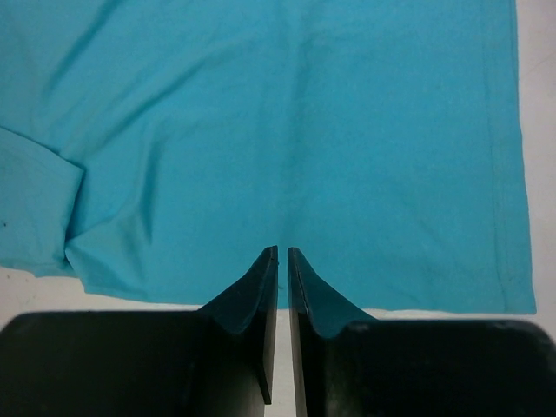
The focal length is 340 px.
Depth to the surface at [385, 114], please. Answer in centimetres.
24.4
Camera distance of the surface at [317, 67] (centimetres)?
24.9
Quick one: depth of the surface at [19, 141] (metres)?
0.287
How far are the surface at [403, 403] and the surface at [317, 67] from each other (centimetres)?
25.3
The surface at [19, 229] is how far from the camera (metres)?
0.286
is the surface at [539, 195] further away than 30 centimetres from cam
nope
